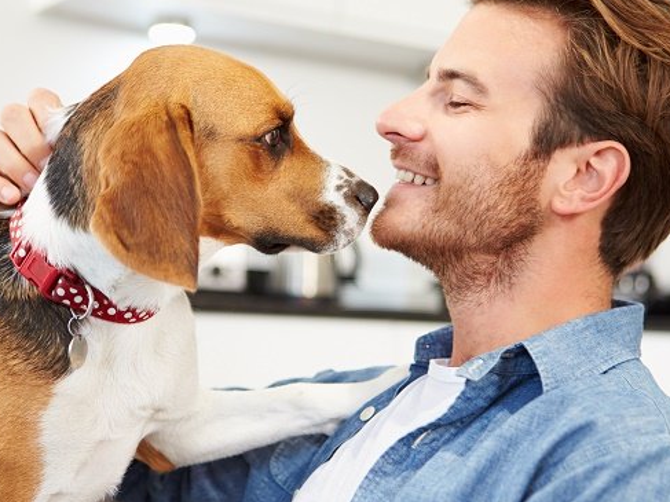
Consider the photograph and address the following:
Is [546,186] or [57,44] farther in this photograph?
[57,44]

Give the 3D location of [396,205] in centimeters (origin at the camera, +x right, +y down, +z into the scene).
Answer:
(10, -7, 171)

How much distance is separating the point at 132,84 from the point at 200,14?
2442 mm

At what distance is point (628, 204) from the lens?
5.58ft

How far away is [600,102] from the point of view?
1.65 metres

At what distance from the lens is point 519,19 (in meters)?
1.73

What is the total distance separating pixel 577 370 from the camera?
1440 millimetres

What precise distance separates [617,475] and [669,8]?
83 cm

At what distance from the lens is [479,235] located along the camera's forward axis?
5.47ft

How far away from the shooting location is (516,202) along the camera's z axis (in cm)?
167

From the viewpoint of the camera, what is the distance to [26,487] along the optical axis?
1.49 metres

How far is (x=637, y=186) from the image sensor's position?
66.4 inches

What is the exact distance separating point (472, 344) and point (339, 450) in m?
0.27

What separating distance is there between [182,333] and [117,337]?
0.45 ft

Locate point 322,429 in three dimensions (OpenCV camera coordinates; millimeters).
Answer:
(-21, 307, 1846)

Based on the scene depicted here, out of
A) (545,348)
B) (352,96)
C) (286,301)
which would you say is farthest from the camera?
(352,96)

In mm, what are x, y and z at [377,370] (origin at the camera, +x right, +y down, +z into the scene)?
(80, 225, 2020)

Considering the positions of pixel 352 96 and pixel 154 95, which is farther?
pixel 352 96

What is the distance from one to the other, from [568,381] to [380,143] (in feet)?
11.5

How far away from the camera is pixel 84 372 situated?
1.53m

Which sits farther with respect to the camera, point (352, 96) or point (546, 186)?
point (352, 96)

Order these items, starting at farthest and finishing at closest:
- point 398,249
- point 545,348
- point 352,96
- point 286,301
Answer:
point 352,96
point 286,301
point 398,249
point 545,348

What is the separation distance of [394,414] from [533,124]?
0.50 m
